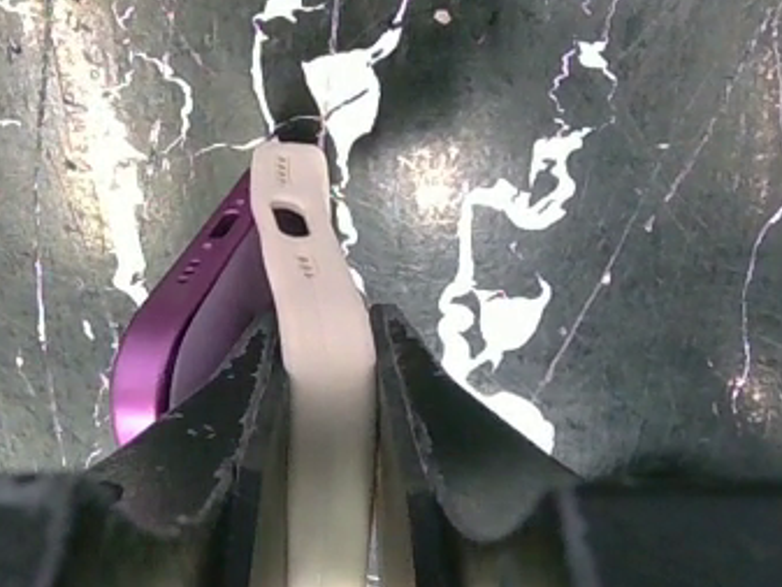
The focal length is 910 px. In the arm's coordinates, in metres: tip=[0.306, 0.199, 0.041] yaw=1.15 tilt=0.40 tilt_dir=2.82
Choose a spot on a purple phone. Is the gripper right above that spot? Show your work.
Purple phone: at (196, 314)
Going straight down, the gripper lands at: (330, 325)
Gap right in the picture ≈ -0.018 m
Gap up in the picture ≈ 0.013 m
Picture right, in the arm's axes = (cos(yaw), sin(yaw)) = (cos(1.15), sin(1.15)) = (0.408, 0.913)
Picture up, in the arm's axes = (-sin(yaw), cos(yaw)) = (-0.913, 0.408)
Move = gap right × picture right + gap up × picture up = -0.018 × (0.408, 0.913) + 0.013 × (-0.913, 0.408) = (-0.019, -0.011) m
Goal = tip + move = (0.306, 0.199) + (-0.019, -0.011) = (0.287, 0.188) m
Length of the move = √((-0.019)² + (-0.011)²) = 0.022 m
Lined up (within 0.02 m)? 0.022 ≥ 0.02, so no
